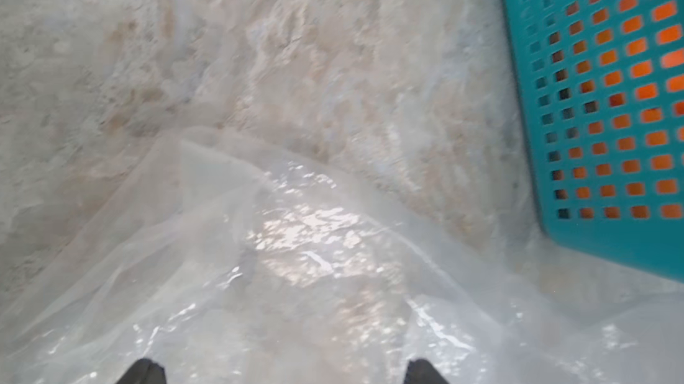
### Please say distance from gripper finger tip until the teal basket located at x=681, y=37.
about 20.8 cm

